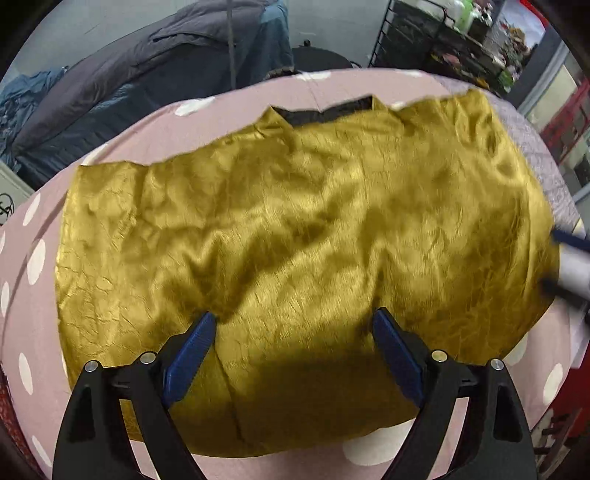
**Quick one: depth of the shiny gold garment at column 295, row 240?**
0.126m.

**Hey, which is nearer the camera, the surface at column 404, row 298 or the surface at column 346, row 93?**
The surface at column 404, row 298.

